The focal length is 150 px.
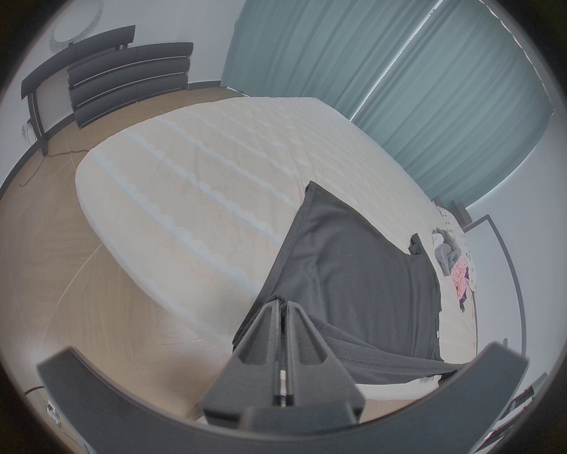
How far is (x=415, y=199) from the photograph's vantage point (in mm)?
730

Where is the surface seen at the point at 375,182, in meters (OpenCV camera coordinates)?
(0.351, -0.170, 0.518)

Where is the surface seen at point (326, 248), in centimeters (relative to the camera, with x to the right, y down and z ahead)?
(7.4, 3.6, 25.2)

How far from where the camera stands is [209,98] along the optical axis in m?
1.249

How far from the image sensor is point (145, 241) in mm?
149

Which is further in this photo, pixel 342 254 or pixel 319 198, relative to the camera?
pixel 319 198

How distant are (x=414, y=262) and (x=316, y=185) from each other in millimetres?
358

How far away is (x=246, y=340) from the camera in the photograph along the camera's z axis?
0.197 ft

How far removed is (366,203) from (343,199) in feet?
0.323

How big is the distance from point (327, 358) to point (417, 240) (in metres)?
0.605

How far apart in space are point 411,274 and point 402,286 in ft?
0.254

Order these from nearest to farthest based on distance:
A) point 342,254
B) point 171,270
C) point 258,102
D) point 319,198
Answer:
1. point 171,270
2. point 342,254
3. point 319,198
4. point 258,102

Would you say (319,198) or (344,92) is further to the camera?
(344,92)

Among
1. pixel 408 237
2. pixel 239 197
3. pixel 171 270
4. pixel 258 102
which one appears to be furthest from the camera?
pixel 258 102

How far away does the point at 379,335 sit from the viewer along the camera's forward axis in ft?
0.651

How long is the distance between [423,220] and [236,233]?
89.4 cm

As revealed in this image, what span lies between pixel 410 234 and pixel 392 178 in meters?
0.367

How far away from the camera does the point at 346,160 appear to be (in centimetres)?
49.3

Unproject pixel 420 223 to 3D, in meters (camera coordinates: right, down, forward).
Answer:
(0.643, -0.015, 0.569)

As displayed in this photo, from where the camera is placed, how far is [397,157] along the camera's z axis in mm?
1238

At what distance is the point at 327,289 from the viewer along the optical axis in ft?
0.700

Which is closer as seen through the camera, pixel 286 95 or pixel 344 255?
pixel 344 255

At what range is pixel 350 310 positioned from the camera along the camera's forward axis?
207 millimetres
